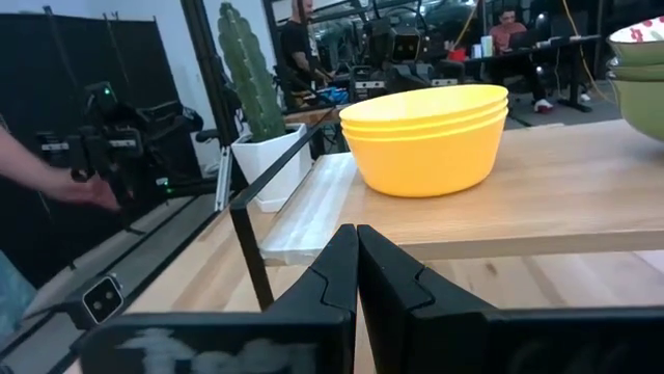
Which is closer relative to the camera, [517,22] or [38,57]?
[38,57]

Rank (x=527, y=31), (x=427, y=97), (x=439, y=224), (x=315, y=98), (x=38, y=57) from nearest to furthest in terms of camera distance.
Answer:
1. (x=439, y=224)
2. (x=427, y=97)
3. (x=315, y=98)
4. (x=38, y=57)
5. (x=527, y=31)

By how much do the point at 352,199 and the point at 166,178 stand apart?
2.513 feet

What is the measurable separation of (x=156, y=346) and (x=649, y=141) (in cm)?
33.4

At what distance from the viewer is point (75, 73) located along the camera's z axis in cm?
255.0

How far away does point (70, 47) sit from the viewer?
8.279 feet

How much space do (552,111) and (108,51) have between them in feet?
14.97

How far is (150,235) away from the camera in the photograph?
2782mm

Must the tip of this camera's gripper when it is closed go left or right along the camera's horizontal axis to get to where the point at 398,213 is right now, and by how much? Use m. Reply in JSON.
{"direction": "right", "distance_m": 0.034}

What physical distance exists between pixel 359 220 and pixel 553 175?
0.445 feet

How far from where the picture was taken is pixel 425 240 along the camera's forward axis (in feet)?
0.60

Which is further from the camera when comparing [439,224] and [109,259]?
[109,259]

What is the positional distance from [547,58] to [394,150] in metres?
4.46

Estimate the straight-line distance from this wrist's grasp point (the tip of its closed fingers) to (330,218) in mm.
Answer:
123

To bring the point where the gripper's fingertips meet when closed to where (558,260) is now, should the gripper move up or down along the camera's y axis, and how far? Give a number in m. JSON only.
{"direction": "down", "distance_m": 0.063}

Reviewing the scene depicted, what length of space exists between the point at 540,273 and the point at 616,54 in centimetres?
23.1

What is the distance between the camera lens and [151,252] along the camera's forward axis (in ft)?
8.15

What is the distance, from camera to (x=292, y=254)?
20.1 centimetres

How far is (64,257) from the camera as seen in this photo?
2413 millimetres

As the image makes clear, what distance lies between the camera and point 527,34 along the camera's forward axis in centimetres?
348.7

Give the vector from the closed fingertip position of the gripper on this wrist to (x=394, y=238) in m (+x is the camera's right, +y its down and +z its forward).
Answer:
(0.026, 0.012, 0.084)

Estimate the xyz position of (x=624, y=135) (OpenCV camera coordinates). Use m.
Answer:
(0.234, -0.040, 0.266)

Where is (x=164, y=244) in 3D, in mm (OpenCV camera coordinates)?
(-1271, 451, 2576)

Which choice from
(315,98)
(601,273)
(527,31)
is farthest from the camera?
(527,31)

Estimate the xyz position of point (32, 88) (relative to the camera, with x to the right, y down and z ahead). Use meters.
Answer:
(-2.034, -0.660, 2.283)

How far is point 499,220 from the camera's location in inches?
7.40
